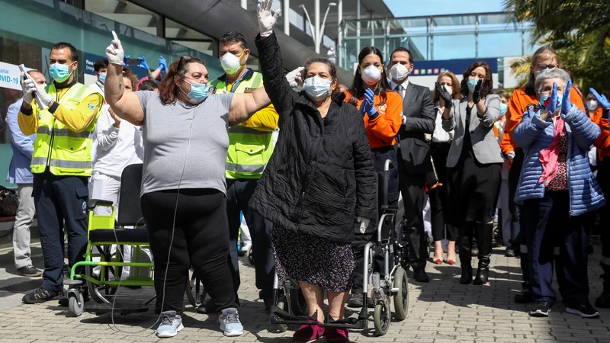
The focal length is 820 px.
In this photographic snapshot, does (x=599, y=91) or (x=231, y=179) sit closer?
(x=231, y=179)

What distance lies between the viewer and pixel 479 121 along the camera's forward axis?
8.43 metres

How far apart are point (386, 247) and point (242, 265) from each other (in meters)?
3.84

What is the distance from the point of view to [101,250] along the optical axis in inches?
269

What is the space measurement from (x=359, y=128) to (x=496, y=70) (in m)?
23.4

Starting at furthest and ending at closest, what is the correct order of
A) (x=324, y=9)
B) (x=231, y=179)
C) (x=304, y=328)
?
(x=324, y=9)
(x=231, y=179)
(x=304, y=328)

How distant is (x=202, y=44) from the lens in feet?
53.6

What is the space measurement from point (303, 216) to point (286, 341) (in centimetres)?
91

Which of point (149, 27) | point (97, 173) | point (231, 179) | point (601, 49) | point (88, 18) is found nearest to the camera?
point (231, 179)

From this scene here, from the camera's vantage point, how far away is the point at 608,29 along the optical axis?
2109 centimetres

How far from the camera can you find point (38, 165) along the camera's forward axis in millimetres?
7215

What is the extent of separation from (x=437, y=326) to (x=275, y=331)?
1.22 metres

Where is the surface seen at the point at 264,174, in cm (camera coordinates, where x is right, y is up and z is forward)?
(-28, -2, 561)

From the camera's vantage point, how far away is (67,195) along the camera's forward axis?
725cm

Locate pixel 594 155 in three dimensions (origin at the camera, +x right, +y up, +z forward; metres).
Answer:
(3.76, 0.20, 10.66)

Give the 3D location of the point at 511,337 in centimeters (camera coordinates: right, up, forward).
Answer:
(146, -117, 580)

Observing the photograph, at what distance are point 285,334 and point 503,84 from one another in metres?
24.1

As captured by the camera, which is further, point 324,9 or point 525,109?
point 324,9

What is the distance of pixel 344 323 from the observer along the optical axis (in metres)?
5.41

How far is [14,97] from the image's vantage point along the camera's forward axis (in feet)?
35.0

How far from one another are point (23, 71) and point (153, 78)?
2.26 m

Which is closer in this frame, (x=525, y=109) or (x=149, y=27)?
(x=525, y=109)

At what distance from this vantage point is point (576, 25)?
855 inches
